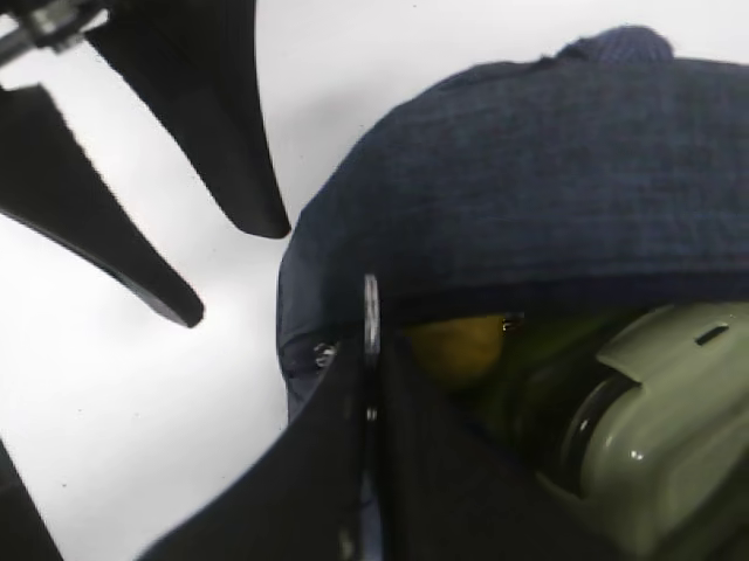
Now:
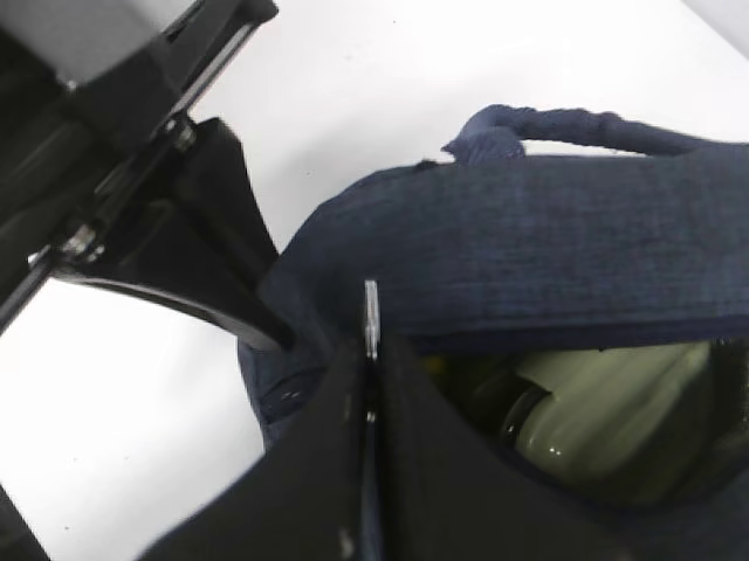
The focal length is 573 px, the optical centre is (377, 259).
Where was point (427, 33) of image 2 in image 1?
out of view
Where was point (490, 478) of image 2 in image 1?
on the gripper
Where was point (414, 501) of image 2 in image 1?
on the gripper
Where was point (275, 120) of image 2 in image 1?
[314, 68]
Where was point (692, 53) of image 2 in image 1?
out of view
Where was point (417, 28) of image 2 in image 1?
out of view
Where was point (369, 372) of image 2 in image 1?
on the gripper
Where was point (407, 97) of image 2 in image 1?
[458, 58]
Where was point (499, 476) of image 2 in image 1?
on the gripper
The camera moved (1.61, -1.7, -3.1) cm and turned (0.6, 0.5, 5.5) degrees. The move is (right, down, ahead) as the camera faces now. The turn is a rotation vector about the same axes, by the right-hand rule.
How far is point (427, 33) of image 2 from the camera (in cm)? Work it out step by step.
Match in image 1: out of view, so can't triangulate
Depth ≈ 44.4 cm
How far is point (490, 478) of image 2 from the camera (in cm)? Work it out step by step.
Match in image 1: it moves with the camera, so can't triangulate
Depth ≈ 7.1 cm
